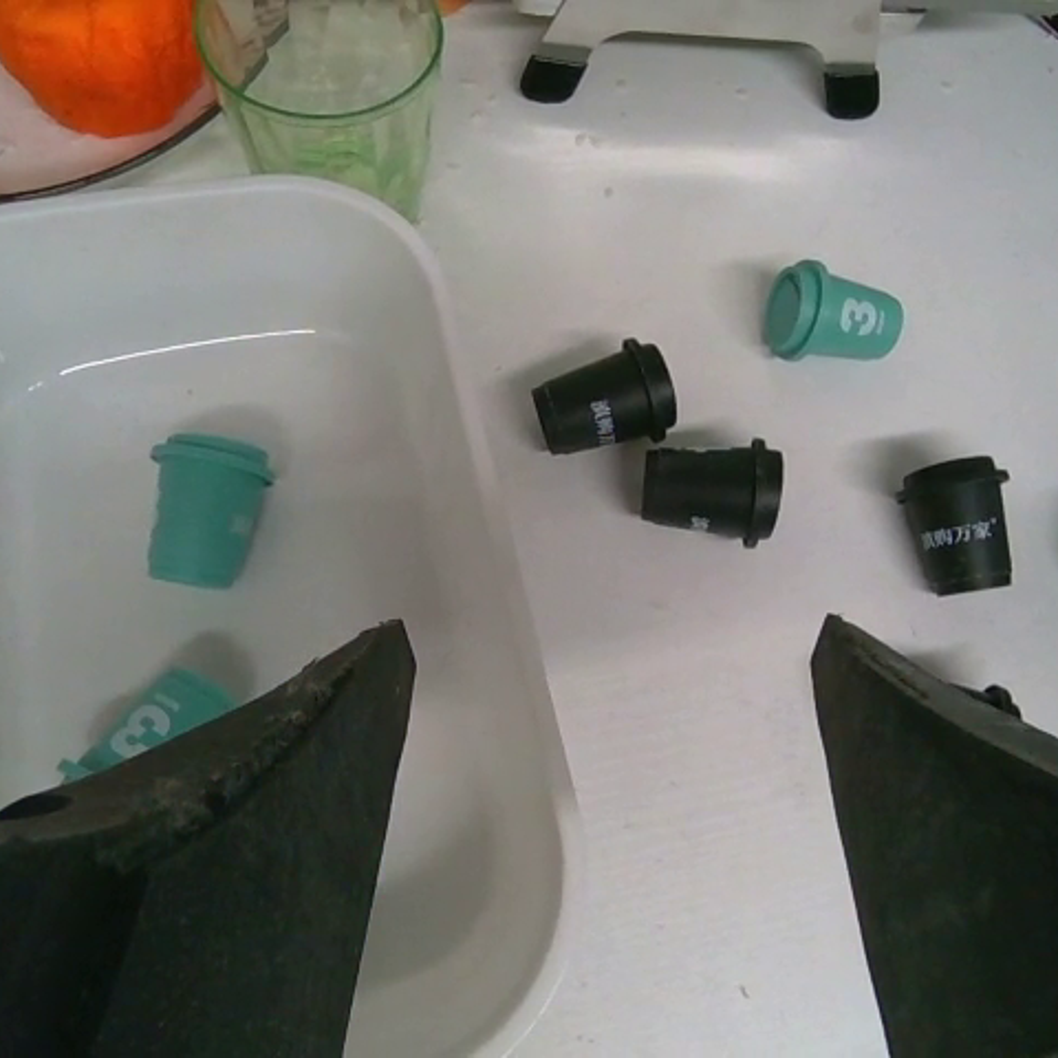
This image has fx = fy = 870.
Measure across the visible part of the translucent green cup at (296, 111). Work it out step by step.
True span ≈ 6.1 cm
Endpoints: (223, 111), (430, 111)
Span in pixels = 430 - 223 = 207 px
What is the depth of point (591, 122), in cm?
35.4
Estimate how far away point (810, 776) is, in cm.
27.5
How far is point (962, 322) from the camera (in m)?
0.342
